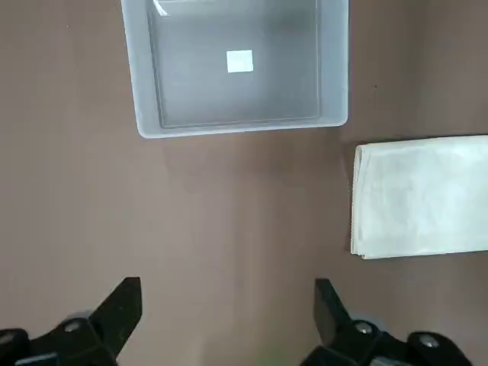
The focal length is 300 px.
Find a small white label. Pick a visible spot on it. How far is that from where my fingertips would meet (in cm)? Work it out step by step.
Where the fingertips would meet: at (229, 283), depth ≈ 15.6 cm
Small white label: at (240, 60), depth ≈ 52.9 cm
Forward = object depth − fingertip depth = 52.9 − 15.6 = 37.3 cm
Right of the fingertips ≈ 0.0 cm
Down from the fingertips ≈ -27.8 cm
Distance = √(forward² + right² + down²) = √(37.3² + 0.0² + (-27.8)²) = 46.5 cm
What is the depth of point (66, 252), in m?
0.582
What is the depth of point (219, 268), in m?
0.607
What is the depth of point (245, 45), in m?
0.524
